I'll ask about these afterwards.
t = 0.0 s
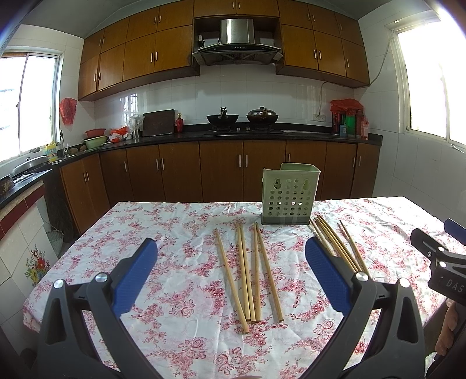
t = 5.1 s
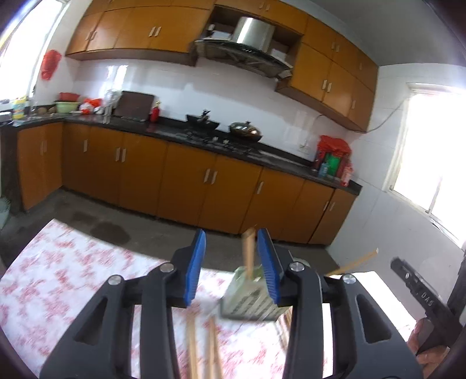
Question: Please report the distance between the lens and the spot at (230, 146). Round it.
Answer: 5 feet

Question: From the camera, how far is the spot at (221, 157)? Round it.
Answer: 4 feet

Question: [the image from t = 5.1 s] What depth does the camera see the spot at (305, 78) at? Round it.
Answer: 4 feet

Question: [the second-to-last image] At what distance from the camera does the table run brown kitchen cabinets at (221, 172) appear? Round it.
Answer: 5 feet

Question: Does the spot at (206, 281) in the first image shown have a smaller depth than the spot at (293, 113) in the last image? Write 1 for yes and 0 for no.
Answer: 1

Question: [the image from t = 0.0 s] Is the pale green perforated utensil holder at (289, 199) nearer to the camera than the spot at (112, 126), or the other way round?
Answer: the pale green perforated utensil holder at (289, 199)

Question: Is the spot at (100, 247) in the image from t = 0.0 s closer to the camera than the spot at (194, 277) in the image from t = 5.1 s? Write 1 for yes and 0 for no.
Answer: 0

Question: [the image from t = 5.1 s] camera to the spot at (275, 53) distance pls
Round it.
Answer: 5 feet

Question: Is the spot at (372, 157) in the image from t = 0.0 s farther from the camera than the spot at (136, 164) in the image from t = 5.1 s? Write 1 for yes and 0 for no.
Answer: 1

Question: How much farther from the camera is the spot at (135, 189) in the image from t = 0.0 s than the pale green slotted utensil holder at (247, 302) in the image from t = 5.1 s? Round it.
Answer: 5 feet

